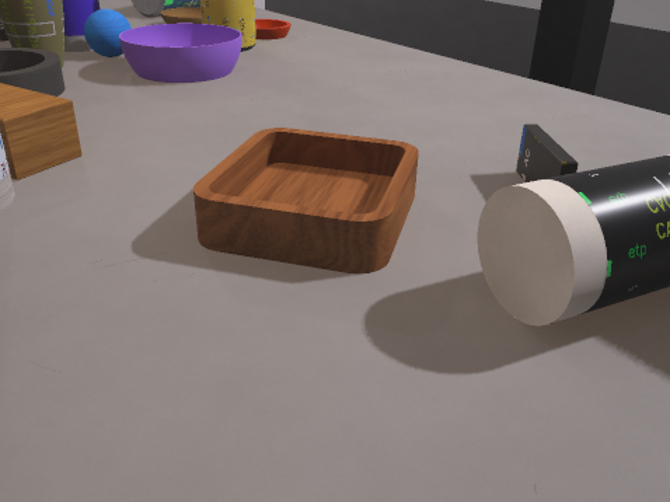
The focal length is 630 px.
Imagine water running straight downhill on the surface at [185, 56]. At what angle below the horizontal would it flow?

82 degrees

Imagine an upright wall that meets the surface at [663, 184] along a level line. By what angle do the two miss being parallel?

67 degrees

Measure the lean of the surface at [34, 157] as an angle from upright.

0 degrees

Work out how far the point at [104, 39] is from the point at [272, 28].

182 mm

